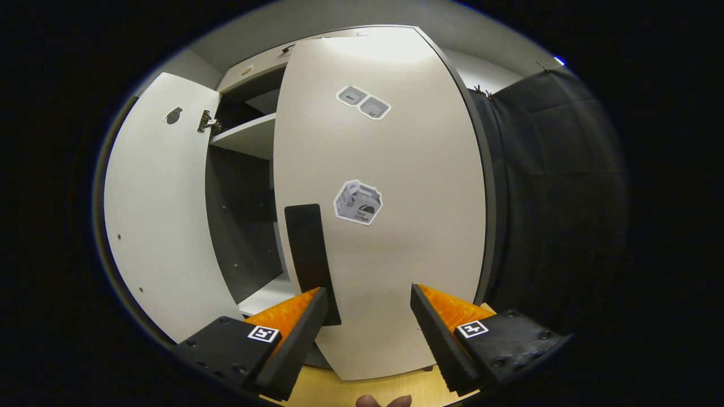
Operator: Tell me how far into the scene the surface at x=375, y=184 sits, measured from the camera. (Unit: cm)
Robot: approx. 19 cm
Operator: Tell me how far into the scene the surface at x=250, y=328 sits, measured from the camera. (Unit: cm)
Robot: approx. 6 cm
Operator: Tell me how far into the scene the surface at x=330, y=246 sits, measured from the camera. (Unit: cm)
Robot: approx. 19 cm
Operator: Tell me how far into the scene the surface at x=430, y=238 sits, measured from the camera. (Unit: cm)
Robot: approx. 19 cm
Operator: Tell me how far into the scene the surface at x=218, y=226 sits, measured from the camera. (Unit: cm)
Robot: approx. 30 cm
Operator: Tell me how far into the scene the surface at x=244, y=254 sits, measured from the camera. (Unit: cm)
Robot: approx. 38 cm
